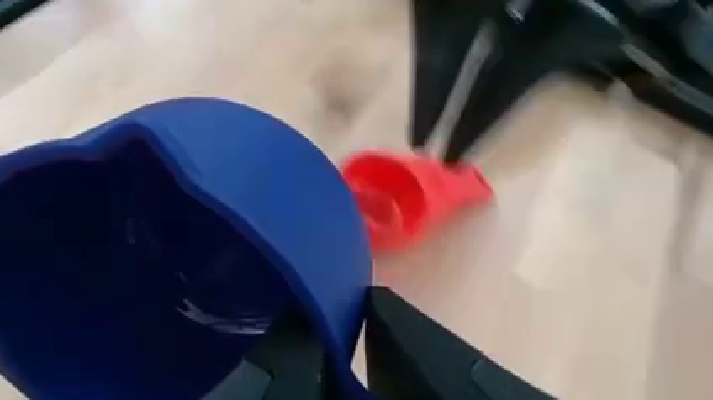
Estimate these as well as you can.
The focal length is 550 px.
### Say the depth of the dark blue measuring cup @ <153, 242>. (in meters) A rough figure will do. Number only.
0.12

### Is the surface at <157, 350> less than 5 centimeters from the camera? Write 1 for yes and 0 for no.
0

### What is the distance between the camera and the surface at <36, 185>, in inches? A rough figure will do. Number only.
4

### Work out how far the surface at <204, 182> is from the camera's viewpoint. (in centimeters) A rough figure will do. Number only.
7

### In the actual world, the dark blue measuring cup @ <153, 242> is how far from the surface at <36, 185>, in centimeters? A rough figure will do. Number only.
3

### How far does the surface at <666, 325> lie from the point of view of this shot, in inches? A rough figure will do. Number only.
15

